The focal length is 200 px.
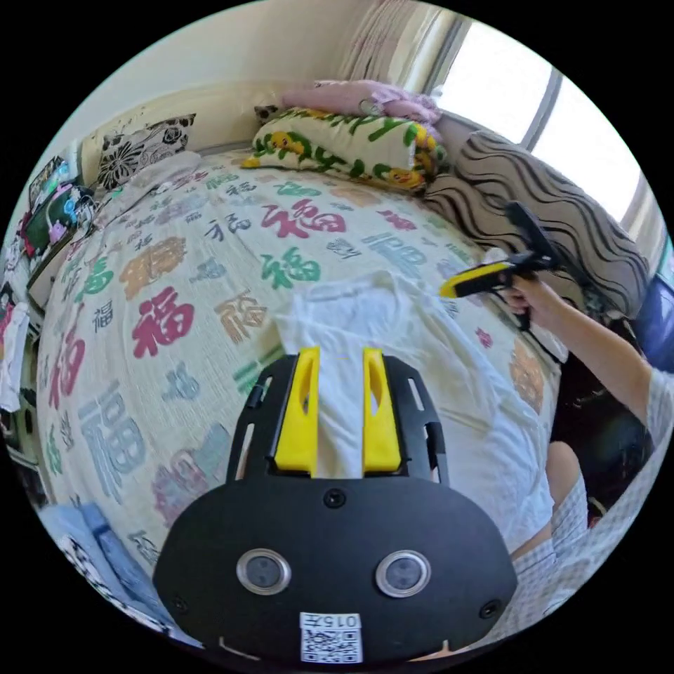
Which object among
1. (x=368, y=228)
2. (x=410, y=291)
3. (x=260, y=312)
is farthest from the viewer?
(x=368, y=228)

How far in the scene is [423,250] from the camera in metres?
0.468

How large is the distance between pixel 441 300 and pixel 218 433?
0.444 metres

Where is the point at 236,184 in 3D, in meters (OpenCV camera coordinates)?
(-0.358, -0.547, 0.488)

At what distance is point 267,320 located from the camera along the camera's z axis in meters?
0.271

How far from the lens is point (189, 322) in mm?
246

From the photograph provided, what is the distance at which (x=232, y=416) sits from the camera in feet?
0.674

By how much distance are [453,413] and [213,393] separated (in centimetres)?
33.2

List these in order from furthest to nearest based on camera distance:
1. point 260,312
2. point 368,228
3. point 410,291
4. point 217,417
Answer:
1. point 368,228
2. point 410,291
3. point 260,312
4. point 217,417

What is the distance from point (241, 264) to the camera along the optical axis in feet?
1.026

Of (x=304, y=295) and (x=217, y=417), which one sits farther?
(x=304, y=295)

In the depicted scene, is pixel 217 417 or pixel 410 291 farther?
pixel 410 291

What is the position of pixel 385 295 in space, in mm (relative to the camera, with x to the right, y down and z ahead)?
(81, -86, 340)

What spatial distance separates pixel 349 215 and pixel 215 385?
1.682 feet

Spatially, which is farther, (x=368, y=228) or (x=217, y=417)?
(x=368, y=228)

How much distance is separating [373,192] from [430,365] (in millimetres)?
736

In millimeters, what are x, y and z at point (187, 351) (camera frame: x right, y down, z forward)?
(-213, 10, 226)

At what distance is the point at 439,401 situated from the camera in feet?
0.848

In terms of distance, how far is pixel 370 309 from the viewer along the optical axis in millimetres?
316

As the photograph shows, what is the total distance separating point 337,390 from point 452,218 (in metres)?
0.876

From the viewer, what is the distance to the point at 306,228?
0.398 metres

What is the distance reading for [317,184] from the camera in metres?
0.572
